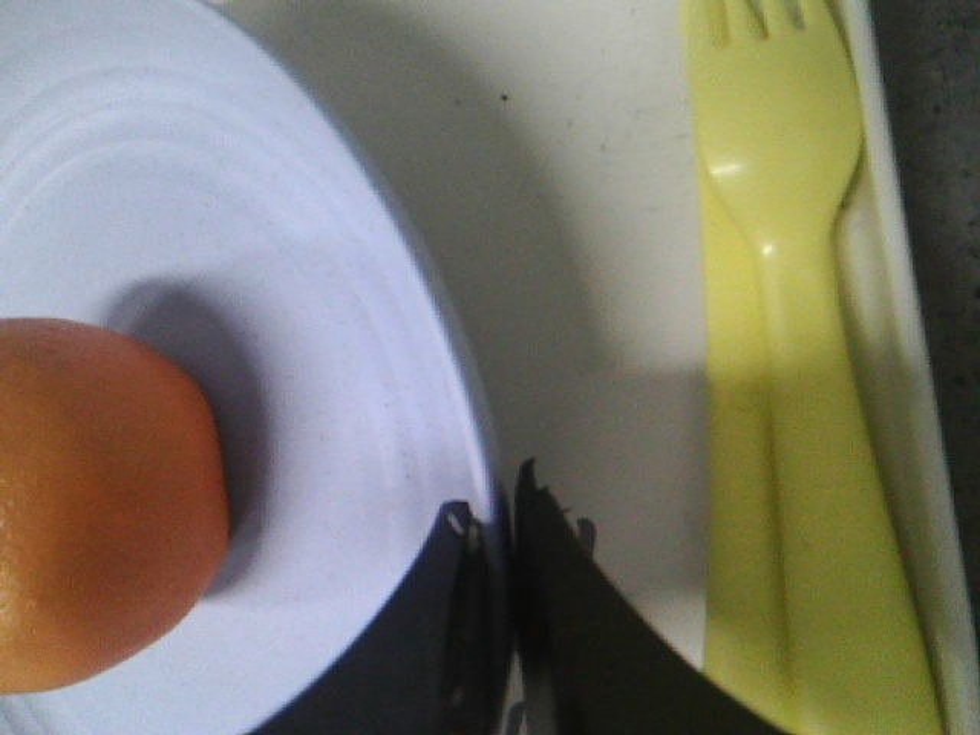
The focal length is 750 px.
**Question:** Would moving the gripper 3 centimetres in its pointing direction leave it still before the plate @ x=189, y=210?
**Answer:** Yes.

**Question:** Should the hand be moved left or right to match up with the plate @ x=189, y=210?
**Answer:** Left.

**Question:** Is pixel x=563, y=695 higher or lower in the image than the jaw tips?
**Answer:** Lower.

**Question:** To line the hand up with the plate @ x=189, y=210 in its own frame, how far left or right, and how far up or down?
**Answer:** Left 7.1 centimetres and up 4.0 centimetres.

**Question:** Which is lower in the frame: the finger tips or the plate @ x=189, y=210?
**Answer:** The finger tips.

